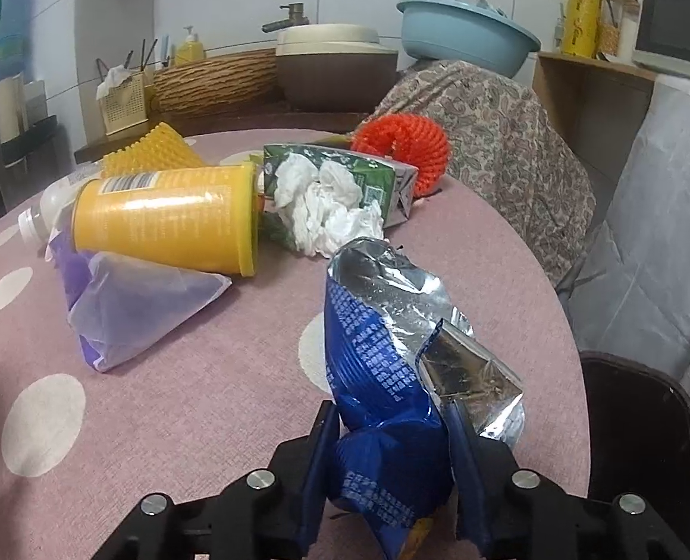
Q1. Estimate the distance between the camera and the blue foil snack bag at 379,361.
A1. 11.6 cm

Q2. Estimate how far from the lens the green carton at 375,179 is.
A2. 23.9 cm

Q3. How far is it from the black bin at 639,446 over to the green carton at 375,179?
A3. 49.4 cm

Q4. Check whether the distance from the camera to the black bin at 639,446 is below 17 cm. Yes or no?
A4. no

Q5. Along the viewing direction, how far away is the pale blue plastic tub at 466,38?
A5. 61.2 cm

